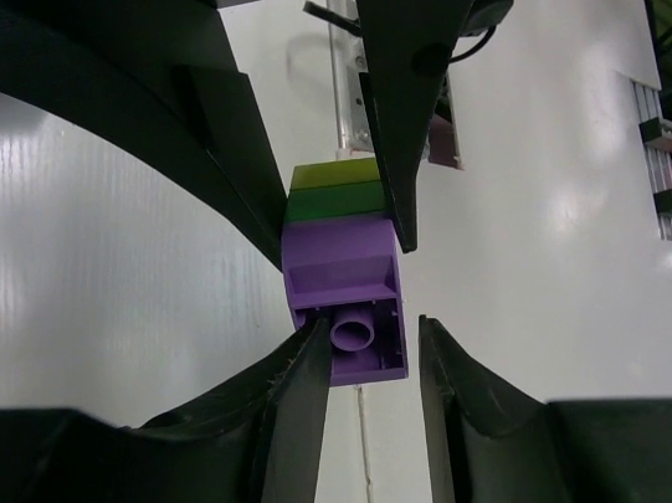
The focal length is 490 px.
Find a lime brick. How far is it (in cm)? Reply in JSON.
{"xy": [358, 169], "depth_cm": 16.5}
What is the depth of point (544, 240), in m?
0.509
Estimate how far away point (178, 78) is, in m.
0.094
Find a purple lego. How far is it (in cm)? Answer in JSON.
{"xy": [338, 261], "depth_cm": 13.3}
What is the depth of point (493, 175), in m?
0.481
